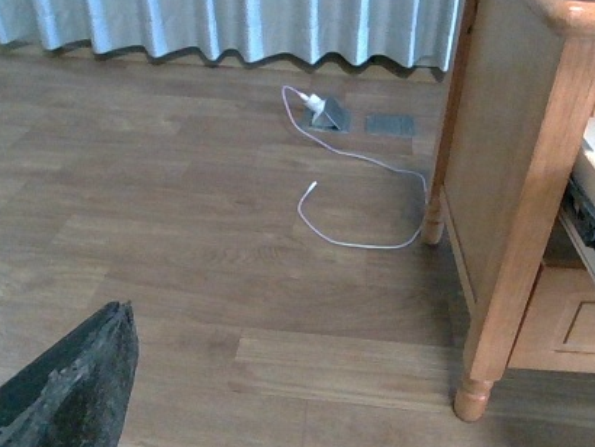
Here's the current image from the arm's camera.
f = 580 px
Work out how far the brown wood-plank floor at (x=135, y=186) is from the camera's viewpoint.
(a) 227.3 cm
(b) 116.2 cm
(b)
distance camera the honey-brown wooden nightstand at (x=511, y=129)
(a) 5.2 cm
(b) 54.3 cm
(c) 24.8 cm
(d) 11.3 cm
(b)
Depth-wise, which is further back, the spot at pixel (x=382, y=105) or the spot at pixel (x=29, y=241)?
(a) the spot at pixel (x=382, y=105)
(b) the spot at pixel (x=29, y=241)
(a)
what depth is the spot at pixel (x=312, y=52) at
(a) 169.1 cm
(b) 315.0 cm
(a)
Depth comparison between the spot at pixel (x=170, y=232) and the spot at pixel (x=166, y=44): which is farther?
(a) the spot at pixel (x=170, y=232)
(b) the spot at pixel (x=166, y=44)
(b)
